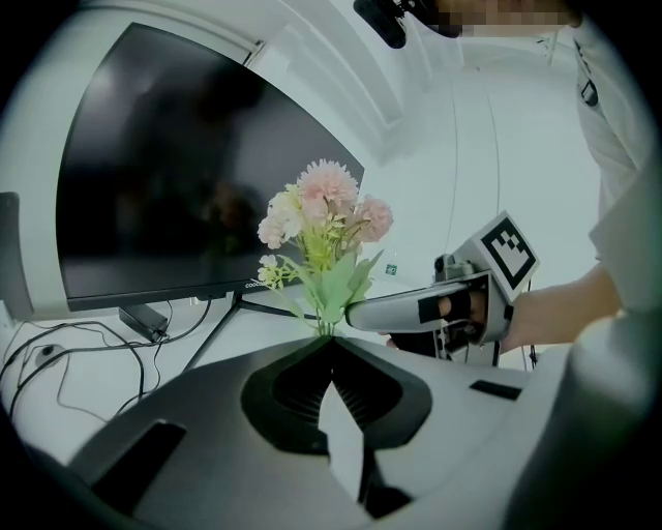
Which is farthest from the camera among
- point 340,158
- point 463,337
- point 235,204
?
point 340,158

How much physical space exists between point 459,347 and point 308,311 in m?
0.375

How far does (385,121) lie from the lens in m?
0.908

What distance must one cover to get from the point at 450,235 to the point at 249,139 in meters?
1.105

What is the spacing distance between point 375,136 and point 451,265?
1.131 metres

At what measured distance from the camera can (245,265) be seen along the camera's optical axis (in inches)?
10.01

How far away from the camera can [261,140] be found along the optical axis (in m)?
0.192

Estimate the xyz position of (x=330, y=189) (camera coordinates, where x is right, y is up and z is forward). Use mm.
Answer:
(-1, 66, 134)

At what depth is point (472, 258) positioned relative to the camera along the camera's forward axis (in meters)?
0.114

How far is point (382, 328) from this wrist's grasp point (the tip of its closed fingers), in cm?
3.9

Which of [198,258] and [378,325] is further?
[198,258]

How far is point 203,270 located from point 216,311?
0.554 ft

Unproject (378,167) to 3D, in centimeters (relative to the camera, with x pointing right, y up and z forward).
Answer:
(33.2, 68.3, 98.5)

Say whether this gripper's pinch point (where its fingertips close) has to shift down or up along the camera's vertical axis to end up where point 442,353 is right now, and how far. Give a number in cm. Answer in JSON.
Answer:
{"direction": "down", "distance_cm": 4.8}

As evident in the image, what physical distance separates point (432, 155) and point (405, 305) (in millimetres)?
1255

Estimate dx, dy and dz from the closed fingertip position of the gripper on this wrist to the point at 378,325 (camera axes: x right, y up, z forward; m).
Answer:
(0.032, -0.001, 0.017)

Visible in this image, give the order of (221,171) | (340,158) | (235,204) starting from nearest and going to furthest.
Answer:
(221,171)
(235,204)
(340,158)

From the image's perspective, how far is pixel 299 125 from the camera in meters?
0.229

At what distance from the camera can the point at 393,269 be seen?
0.869 meters

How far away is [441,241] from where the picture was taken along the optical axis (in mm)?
884

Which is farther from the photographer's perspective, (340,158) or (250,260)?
(340,158)

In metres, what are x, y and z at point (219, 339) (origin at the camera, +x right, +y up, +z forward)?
(-0.211, -0.144, 0.242)

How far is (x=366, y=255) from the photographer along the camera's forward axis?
3.291ft

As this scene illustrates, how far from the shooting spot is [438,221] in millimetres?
888

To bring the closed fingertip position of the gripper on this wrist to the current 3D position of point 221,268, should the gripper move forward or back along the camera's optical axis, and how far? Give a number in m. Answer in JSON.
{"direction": "forward", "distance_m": 0.109}

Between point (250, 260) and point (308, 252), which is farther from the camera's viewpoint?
point (250, 260)

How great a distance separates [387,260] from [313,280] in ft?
2.724
